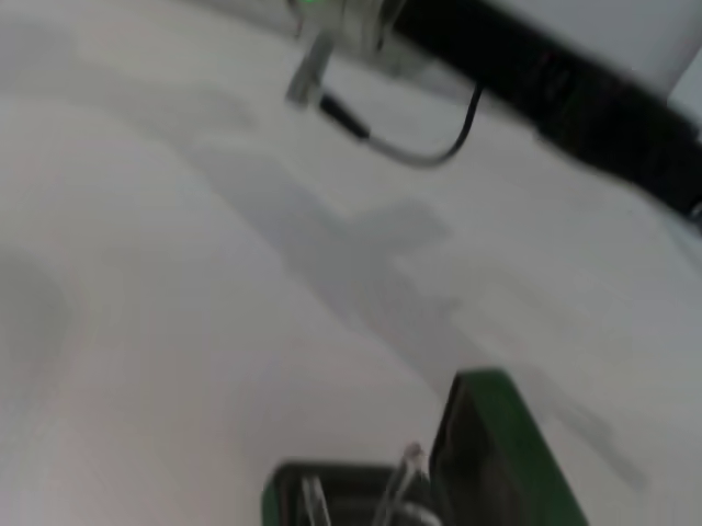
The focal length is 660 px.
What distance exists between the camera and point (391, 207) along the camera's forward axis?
1.597 ft

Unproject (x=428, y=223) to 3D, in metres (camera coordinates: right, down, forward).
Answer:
(0.052, -0.032, 0.490)

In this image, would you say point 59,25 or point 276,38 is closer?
point 59,25

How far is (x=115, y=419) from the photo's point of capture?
258 millimetres

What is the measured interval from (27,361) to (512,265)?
332 millimetres

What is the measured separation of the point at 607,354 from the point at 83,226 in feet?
1.074

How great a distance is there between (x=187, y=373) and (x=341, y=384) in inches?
2.93

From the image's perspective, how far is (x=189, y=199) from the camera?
0.399 meters

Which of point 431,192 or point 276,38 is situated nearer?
point 431,192

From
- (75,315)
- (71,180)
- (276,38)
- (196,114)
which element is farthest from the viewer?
(276,38)

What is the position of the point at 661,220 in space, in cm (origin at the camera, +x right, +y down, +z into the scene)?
(30.6, -4.6, 67.7)

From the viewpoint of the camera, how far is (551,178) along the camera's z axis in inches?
25.98

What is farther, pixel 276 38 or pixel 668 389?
pixel 276 38

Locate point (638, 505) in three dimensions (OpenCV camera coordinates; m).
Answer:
(0.141, 0.120, 0.337)

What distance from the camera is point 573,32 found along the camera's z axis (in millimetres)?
677

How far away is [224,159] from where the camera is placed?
454 millimetres

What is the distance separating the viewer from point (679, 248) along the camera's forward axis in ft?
2.036

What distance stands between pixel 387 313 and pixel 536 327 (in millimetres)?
112

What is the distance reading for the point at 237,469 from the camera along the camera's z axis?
0.261 m

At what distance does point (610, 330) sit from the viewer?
0.464 m

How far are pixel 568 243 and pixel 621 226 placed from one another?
10.4cm

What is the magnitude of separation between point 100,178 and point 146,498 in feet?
0.685

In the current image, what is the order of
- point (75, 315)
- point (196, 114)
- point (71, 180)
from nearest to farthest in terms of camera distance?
point (75, 315)
point (71, 180)
point (196, 114)
